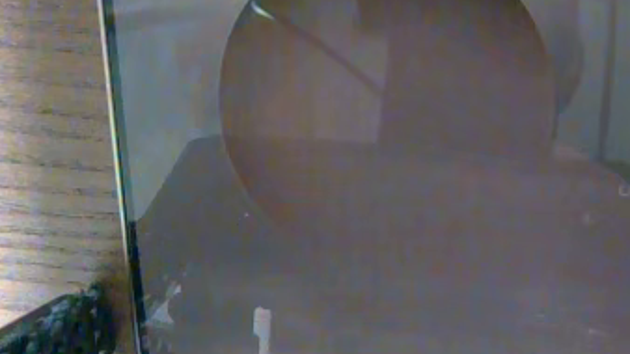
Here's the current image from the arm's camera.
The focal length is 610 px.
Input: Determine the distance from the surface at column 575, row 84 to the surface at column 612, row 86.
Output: 0.5 cm
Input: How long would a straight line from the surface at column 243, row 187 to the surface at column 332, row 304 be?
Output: 2.1 cm
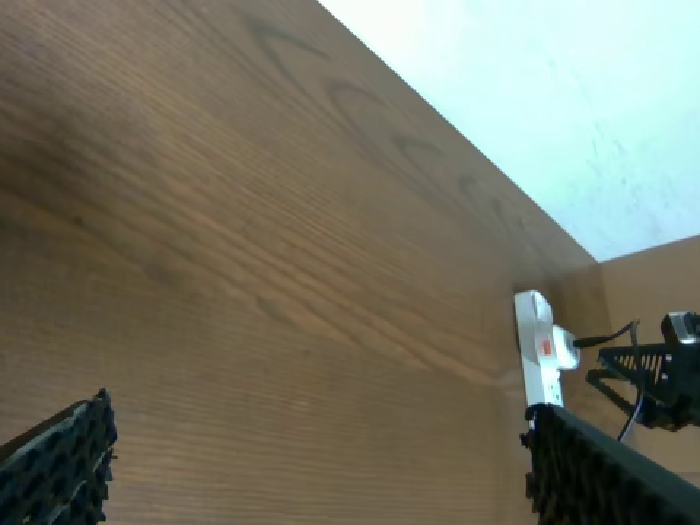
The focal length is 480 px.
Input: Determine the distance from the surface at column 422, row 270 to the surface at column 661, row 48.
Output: 38.9 cm
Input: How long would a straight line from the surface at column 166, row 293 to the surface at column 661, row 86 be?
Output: 65.2 cm
